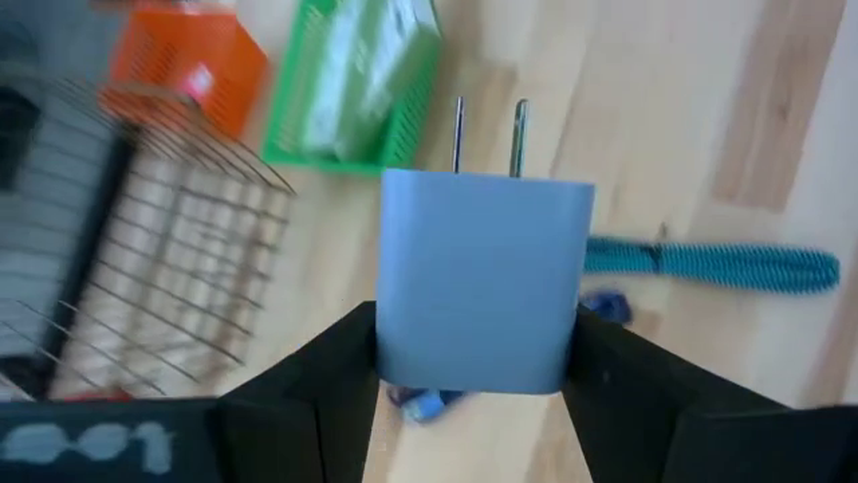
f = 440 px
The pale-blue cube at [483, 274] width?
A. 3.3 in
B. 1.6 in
B
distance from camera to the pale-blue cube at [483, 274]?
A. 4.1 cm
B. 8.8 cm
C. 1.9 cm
B
